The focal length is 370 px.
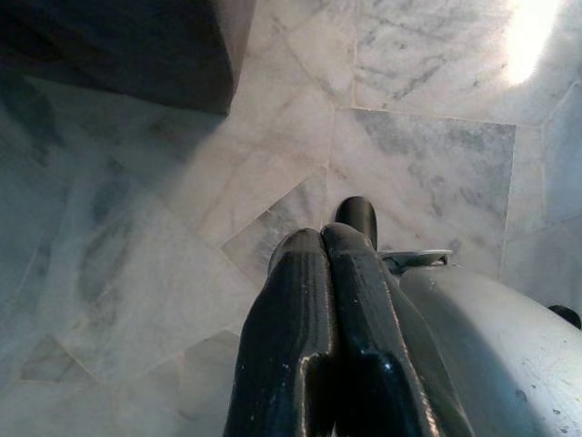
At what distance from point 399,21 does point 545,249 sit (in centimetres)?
47.2

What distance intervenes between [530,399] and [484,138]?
1.949ft

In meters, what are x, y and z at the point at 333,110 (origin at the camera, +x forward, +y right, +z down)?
(0.640, 0.066, -0.188)

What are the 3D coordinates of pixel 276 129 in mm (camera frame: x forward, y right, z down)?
(643, -33, -155)

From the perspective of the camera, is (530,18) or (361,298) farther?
(530,18)

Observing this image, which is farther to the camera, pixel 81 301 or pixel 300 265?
pixel 81 301

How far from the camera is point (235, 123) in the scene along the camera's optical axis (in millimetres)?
645

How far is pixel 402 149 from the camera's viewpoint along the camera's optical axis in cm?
63.8

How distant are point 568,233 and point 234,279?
58.8 centimetres

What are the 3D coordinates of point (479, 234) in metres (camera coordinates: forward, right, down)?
(0.636, 0.320, 0.027)

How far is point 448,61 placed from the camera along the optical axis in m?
0.64

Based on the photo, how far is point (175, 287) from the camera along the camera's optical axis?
25.69 inches

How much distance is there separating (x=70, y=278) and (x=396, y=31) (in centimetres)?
72.8

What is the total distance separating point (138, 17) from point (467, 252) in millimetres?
591

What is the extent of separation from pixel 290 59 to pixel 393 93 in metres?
0.19

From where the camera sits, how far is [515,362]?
144 mm

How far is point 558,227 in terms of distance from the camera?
0.63 meters

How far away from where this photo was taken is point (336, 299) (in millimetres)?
64

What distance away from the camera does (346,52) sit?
0.64m

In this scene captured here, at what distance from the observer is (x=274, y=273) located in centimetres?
7.6

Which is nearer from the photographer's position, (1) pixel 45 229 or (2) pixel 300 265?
(2) pixel 300 265
